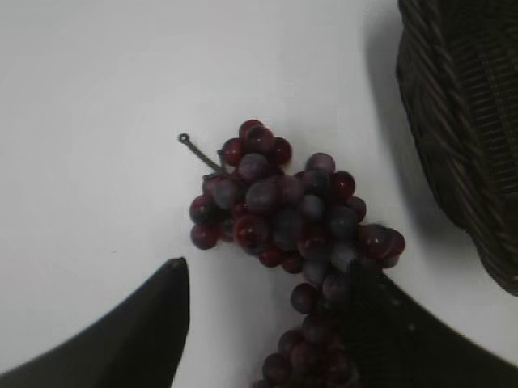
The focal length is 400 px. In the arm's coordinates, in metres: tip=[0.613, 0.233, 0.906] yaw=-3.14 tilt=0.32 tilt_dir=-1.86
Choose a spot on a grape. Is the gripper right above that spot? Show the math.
Grape: at (204, 236)
Where the gripper would land: (251, 241)
Gap right in the image ≈ -0.024 m
Gap up in the image ≈ -0.003 m
Image right, in the arm's axes = (cos(yaw), sin(yaw)) = (cos(-3.14), sin(-3.14)) = (-1.000, -0.002)
Image up, in the arm's axes = (-sin(yaw), cos(yaw)) = (0.002, -1.000)
Move = gap right × image right + gap up × image up = -0.024 × (-1.000, -0.002) + (-0.003) × (0.002, -1.000) = (0.024, 0.003) m
Goal = tip + move = (0.613, 0.233) + (0.024, 0.003) = (0.637, 0.236) m
Distance to move = √(0.024² + 0.003²) = 0.024 m
Lined up (within 0.02 m)? 0.024 ≥ 0.02, so no
